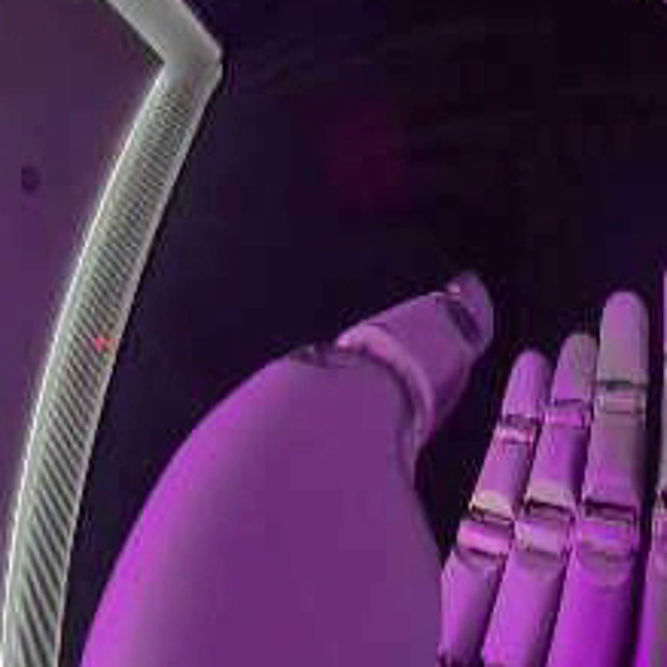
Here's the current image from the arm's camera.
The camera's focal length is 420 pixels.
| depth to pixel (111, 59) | 1.3 m |
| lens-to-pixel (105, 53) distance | 1.3 m |
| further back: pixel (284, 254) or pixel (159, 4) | pixel (159, 4) |
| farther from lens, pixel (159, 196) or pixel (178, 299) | pixel (159, 196) |
